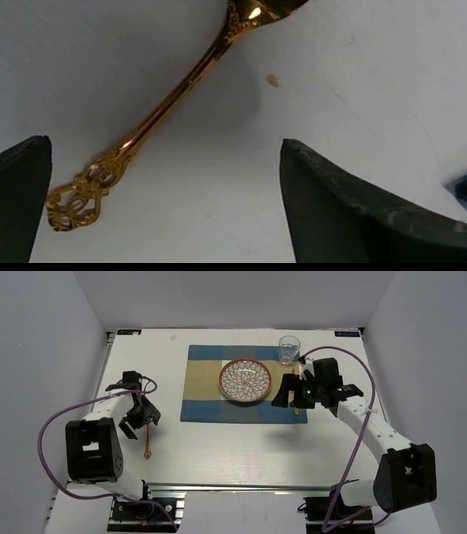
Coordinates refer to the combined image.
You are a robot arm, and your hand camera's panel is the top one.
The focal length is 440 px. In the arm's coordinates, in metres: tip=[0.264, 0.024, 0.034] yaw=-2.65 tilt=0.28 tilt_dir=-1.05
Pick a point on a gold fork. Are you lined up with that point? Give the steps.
Gold fork: pixel (199, 66)
Going straight down, the gripper lands at: (165, 107)
Error right in the picture ≈ 0.013 m
Error up in the picture ≈ 0.019 m
Picture right, in the arm's axes = (cos(yaw), sin(yaw)) = (cos(-2.65), sin(-2.65)) = (-0.882, -0.472)
Picture up, in the arm's axes = (-sin(yaw), cos(yaw)) = (0.472, -0.882)
Move = error right × picture right + error up × picture up = 0.013 × (-0.882, -0.472) + 0.019 × (0.472, -0.882) = (-0.002, -0.023) m
Target = tip + move = (0.264, 0.024) + (-0.002, -0.023) = (0.262, 0.001) m
Distance to move = √((-0.002)² + (-0.023)²) = 0.023 m
Lined up (within 0.02 m)? 0.023 ≥ 0.02, so no
